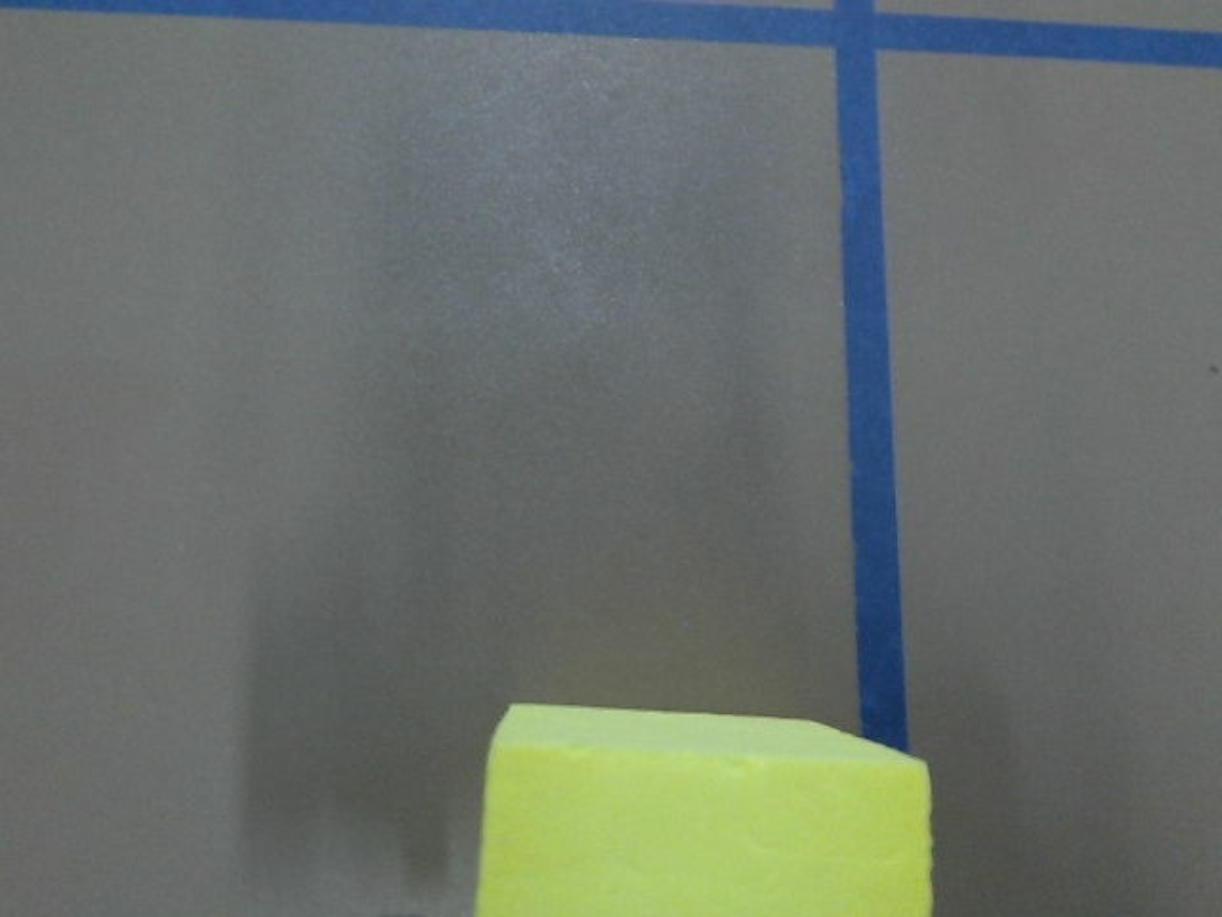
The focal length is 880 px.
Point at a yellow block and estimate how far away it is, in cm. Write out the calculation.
Pixel: (621, 812)
Endpoints: (485, 810), (928, 810)
Span in pixels = 928 − 485 = 443 px
Real span ≈ 6.0 cm
Distance from the camera = focal length × real span / span in pixels = 880 × 6.0 / 443 = 11.9 cm
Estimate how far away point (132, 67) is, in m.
0.203
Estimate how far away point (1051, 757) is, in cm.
18.6
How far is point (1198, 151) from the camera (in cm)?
21.5
